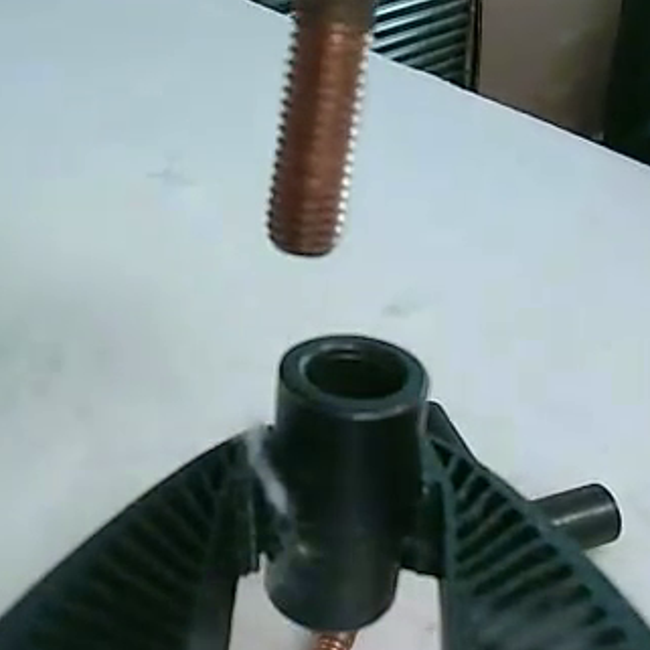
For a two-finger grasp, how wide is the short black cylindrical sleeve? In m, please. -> about 0.021 meters
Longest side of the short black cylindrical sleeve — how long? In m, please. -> about 0.041 meters
